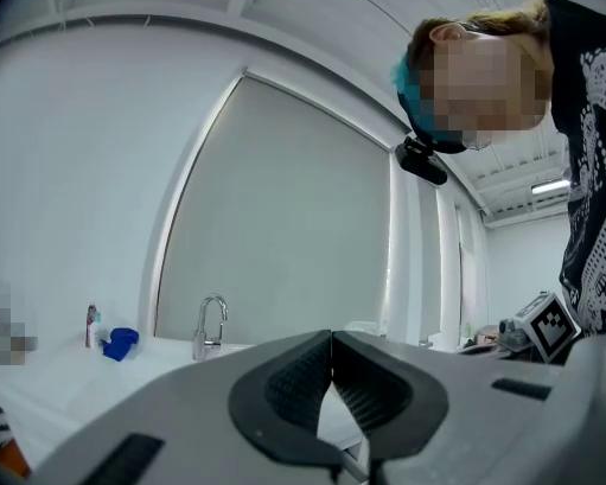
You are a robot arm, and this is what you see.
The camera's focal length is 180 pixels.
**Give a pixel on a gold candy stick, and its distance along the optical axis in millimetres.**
There isn't a gold candy stick in this view.

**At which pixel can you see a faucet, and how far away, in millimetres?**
<209, 324>, 802 mm

